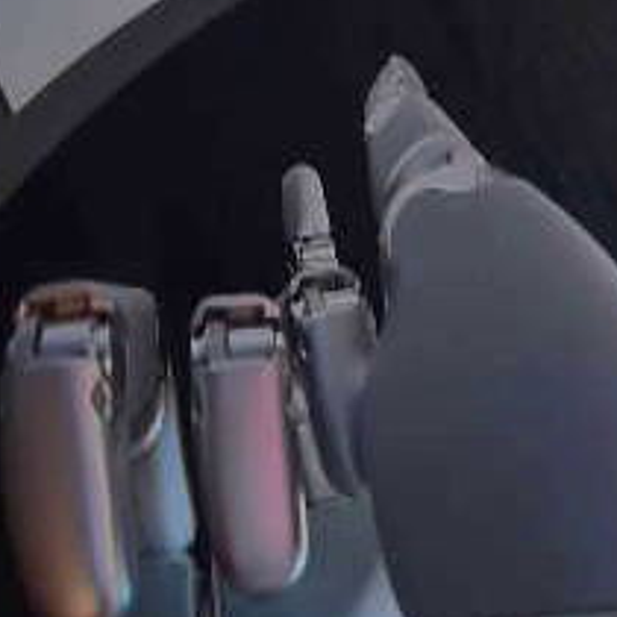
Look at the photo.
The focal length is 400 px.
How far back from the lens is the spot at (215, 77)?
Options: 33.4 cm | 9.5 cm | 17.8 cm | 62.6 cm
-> 33.4 cm
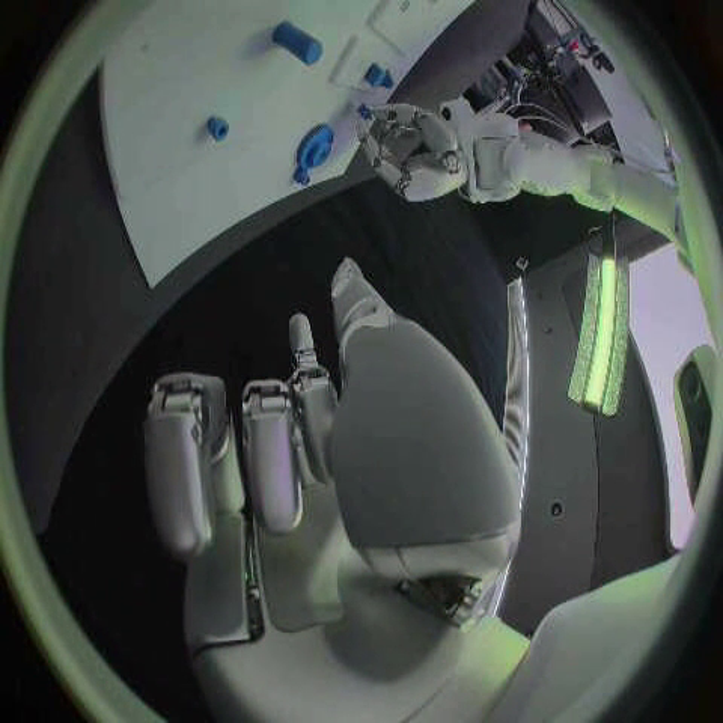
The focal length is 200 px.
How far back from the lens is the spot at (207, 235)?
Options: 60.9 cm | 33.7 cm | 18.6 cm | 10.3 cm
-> 18.6 cm
